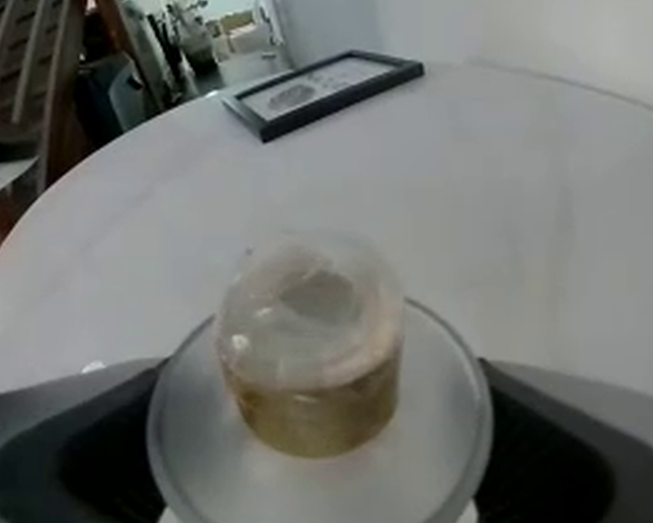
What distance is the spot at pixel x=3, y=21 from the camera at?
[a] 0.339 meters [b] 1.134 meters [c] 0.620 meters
b
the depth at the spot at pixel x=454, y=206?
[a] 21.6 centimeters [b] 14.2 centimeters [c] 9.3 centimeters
a
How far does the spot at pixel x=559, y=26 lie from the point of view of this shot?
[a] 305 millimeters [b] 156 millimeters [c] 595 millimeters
a
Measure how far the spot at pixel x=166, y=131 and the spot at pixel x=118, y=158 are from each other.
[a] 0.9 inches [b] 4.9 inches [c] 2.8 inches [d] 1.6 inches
c
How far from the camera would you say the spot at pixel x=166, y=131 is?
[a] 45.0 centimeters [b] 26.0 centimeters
a
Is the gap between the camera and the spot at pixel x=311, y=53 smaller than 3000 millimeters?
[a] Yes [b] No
a
